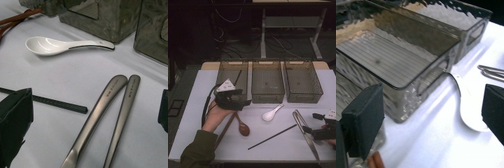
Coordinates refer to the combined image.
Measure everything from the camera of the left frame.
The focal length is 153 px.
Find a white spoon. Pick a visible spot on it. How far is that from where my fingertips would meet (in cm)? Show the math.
Where the fingertips would meet: at (92, 92), depth ≈ 11.2 cm
White spoon: at (54, 45), depth ≈ 23.8 cm
Ahead = object depth - fingertip depth = 23.8 - 11.2 = 12.6 cm
Right of the fingertips ≈ -4.8 cm
Down from the fingertips ≈ -6.7 cm
Straight-line distance = sqrt(ahead^2 + right^2 + down^2) = sqrt(12.6^2 + (-4.8)^2 + (-6.7)^2) = 15.1 cm
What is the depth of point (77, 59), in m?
0.23
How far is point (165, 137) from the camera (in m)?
0.14
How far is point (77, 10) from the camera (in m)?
0.25
